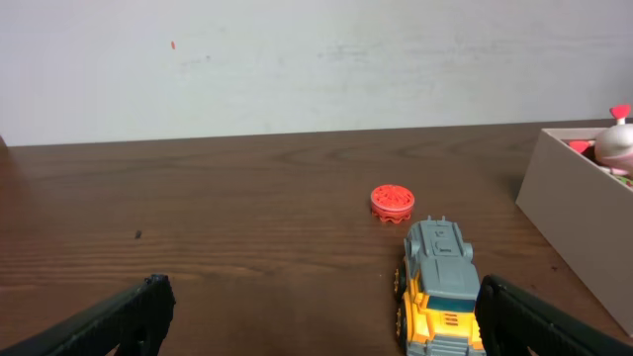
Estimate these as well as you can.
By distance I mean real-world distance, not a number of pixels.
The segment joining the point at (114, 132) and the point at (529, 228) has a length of 68.6 centimeters.
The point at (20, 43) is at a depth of 51.4 centimeters.
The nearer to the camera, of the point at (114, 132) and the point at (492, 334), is the point at (492, 334).
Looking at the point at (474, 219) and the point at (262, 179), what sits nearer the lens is the point at (474, 219).
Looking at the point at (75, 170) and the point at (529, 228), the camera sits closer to the point at (529, 228).
